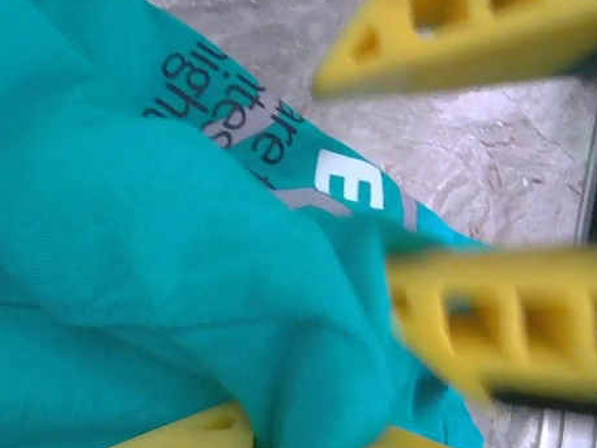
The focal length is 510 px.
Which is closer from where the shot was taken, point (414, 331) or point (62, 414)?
point (414, 331)

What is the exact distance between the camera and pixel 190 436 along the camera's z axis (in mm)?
73

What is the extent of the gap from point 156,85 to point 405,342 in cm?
14.2

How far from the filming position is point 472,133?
31.9cm

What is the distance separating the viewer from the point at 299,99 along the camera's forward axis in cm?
24.9

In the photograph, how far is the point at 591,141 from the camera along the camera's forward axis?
0.400m

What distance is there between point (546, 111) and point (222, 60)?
263 millimetres

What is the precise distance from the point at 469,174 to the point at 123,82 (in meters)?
0.205

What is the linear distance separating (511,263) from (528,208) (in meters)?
0.260

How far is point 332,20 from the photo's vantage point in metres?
0.278

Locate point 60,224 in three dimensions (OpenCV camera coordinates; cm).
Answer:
(-5.3, 0.0, 11.1)

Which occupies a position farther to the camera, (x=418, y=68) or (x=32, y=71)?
(x=32, y=71)

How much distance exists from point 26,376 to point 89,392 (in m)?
0.018

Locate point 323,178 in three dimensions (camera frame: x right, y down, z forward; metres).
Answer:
(0.010, -0.019, 0.214)

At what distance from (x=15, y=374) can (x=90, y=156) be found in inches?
2.44

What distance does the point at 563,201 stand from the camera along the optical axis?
35.5cm

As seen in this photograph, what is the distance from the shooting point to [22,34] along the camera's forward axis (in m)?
0.169

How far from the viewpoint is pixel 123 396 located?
12.6 cm

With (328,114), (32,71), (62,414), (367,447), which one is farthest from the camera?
(328,114)

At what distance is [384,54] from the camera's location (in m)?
0.096

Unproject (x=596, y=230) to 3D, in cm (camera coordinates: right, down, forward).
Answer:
(20.6, 0.5, 36.5)

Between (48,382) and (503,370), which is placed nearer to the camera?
(503,370)

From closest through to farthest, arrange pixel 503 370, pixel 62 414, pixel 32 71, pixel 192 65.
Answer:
pixel 503 370 → pixel 62 414 → pixel 32 71 → pixel 192 65
